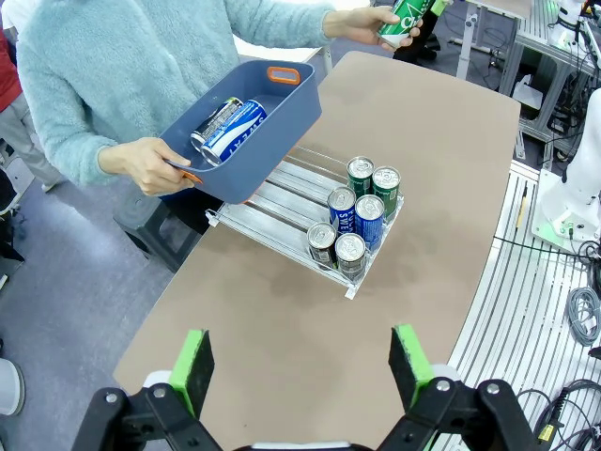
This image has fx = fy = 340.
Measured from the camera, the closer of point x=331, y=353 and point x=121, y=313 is point x=331, y=353.
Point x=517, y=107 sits 825 millimetres from the camera.
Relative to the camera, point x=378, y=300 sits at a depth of 642 millimetres.
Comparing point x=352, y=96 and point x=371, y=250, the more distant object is point x=352, y=96.
